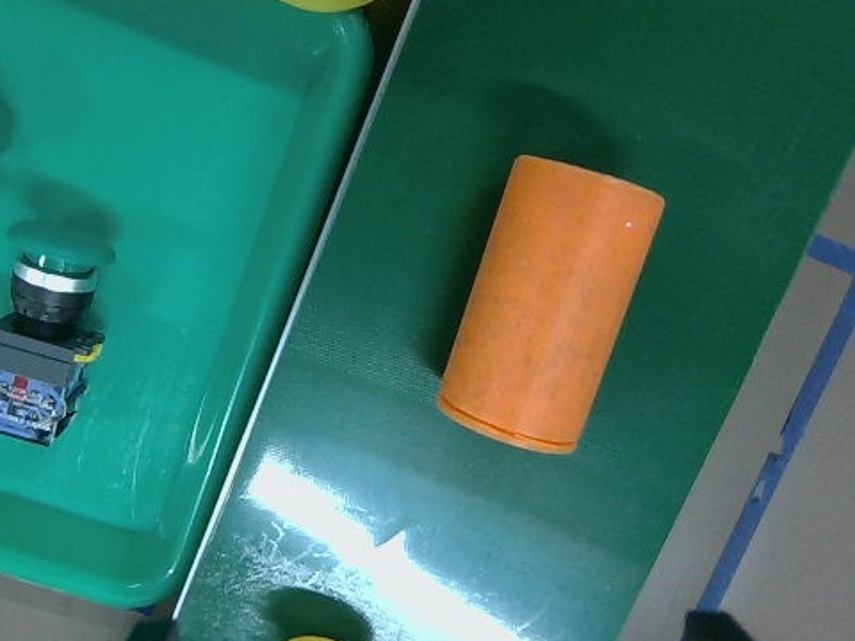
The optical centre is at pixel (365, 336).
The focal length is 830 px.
Query: How would the fingertips need to move, in inches along the camera axes x right, y down, z forward, to reach the orange cylinder? Give x, y, z.
Result: (1.8, -3.4, 2.9)
